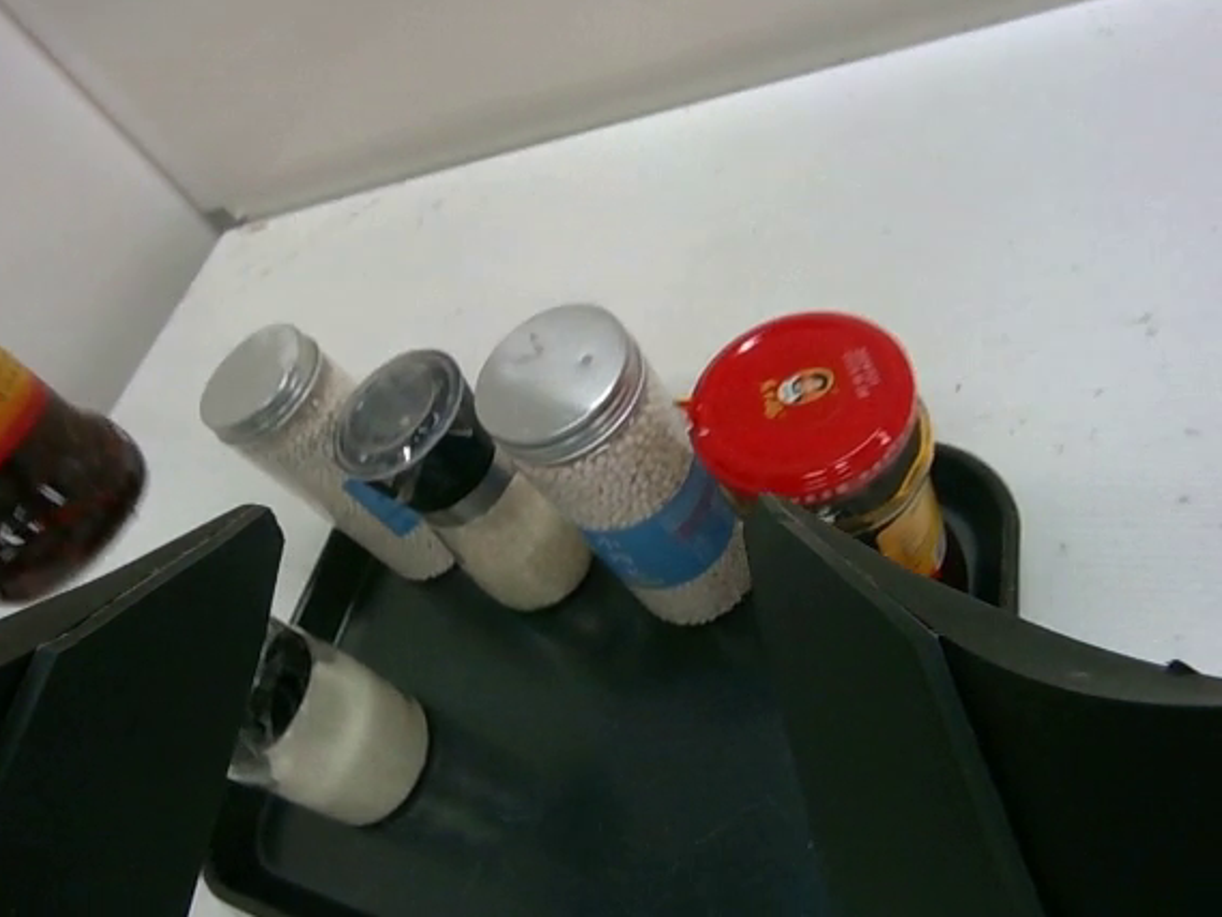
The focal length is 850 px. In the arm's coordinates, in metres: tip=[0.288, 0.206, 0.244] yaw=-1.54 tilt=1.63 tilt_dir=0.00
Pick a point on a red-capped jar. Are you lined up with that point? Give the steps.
Red-capped jar: at (808, 413)
Where the gripper would land, going straight down: (831, 850)
Offset right in the picture ≈ 0.046 m (as if seen from straight overhead; perspective puts the point's pixel left of the landing spot)
Offset up in the picture ≈ 0.074 m
Picture right, in the arm's axes = (cos(yaw), sin(yaw)) = (cos(-1.54), sin(-1.54)) = (0.031, -1.000)
Picture up, in the arm's axes = (-sin(yaw), cos(yaw)) = (1.000, 0.031)
Move = offset right × picture right + offset up × picture up = 0.046 × (0.031, -1.000) + 0.074 × (1.000, 0.031) = (0.075, -0.044) m
Target = tip + move = (0.288, 0.206) + (0.075, -0.044) = (0.363, 0.162) m
Distance to move = √(0.075² + (-0.044)²) = 0.087 m
Lined up (within 0.02 m)? 0.087 ≥ 0.02, so no
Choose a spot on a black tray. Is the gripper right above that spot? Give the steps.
Black tray: at (608, 776)
Where the gripper would land, going straight down: (831, 850)
Offset right in the picture ≈ -0.081 m
Offset up in the picture ≈ 0.040 m
Picture right, in the arm's axes = (cos(yaw), sin(yaw)) = (cos(-1.54), sin(-1.54)) = (0.031, -1.000)
Picture up, in the arm's axes = (-sin(yaw), cos(yaw)) = (1.000, 0.031)
Move = offset right × picture right + offset up × picture up = -0.081 × (0.031, -1.000) + 0.040 × (1.000, 0.031) = (0.037, 0.082) m
Target = tip + move = (0.288, 0.206) + (0.037, 0.082) = (0.325, 0.288) m
Distance to move = √(0.037² + 0.082²) = 0.090 m
Lined up (within 0.02 m)? 0.090 ≥ 0.02, so no
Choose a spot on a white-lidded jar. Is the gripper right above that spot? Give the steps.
White-lidded jar: at (574, 402)
Where the gripper would land, going straight down: (831, 850)
Offset right in the picture ≈ -0.019 m
Offset up in the picture ≈ 0.097 m
Picture right, in the arm's axes = (cos(yaw), sin(yaw)) = (cos(-1.54), sin(-1.54)) = (0.031, -1.000)
Picture up, in the arm's axes = (-sin(yaw), cos(yaw)) = (1.000, 0.031)
Move = offset right × picture right + offset up × picture up = -0.019 × (0.031, -1.000) + 0.097 × (1.000, 0.031) = (0.096, 0.022) m
Target = tip + move = (0.288, 0.206) + (0.096, 0.022) = (0.384, 0.228) m
Distance to move = √(0.096² + 0.022²) = 0.098 m
Lined up (within 0.02 m)? 0.098 ≥ 0.02, so no
